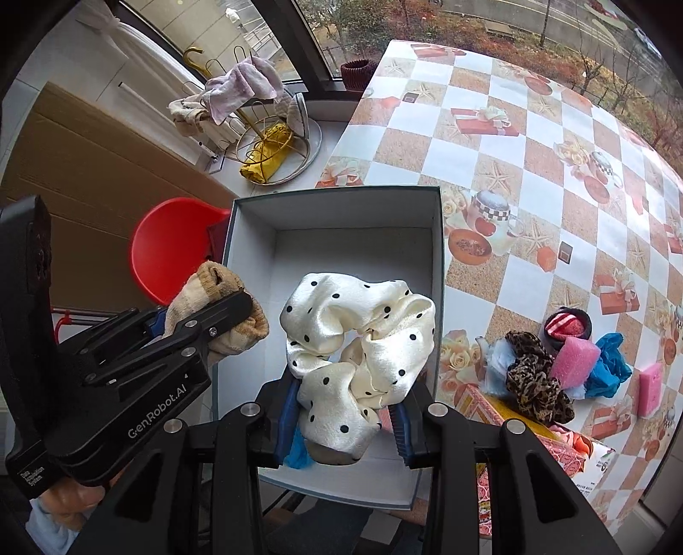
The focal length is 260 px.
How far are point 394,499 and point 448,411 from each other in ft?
0.61

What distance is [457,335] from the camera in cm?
27.0

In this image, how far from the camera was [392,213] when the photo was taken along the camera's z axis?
260 mm

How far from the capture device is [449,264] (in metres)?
0.28

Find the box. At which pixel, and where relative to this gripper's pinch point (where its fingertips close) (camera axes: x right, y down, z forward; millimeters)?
[333, 205], offset (-12, -123, 123)

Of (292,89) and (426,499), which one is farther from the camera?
(292,89)

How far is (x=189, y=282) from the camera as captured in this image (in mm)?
136

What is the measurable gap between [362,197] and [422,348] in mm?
176

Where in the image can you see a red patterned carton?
(561,455)

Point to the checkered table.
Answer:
[533, 149]

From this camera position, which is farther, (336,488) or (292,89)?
(292,89)

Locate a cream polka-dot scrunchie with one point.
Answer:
(358, 337)

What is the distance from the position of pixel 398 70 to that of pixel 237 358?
504 millimetres

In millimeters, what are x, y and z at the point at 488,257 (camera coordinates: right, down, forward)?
(166, -39, 269)

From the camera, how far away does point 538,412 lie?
0.16 meters

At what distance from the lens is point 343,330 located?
0.303 ft

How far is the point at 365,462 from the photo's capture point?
26.5cm

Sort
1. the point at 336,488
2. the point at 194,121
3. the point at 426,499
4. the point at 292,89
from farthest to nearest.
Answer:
the point at 292,89, the point at 194,121, the point at 426,499, the point at 336,488

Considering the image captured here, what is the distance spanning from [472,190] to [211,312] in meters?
0.31

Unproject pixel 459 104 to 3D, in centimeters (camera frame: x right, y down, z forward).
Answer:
(17.2, -28.0, 29.2)

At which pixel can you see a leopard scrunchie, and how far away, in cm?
(533, 376), 17.0 cm

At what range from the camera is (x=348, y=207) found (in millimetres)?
255
